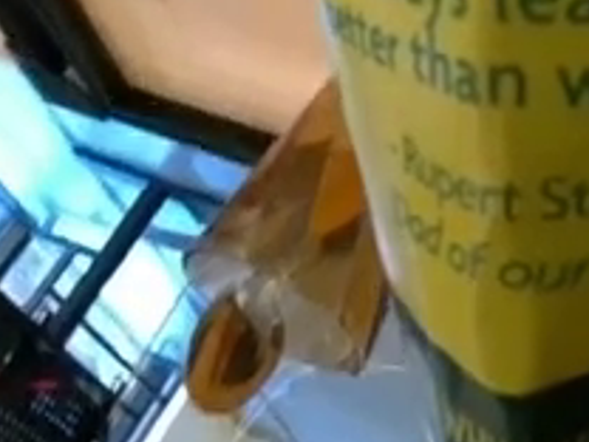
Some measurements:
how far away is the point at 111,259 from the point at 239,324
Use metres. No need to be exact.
Approximately 2.82 metres.
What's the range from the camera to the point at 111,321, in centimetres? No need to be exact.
The point at 111,321 sits about 440 centimetres away.
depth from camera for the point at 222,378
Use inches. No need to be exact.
Around 16 inches.
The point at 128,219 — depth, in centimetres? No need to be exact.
323 centimetres, roughly.
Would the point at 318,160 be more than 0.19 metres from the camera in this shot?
yep
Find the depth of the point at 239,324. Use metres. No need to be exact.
0.40 metres from the camera.
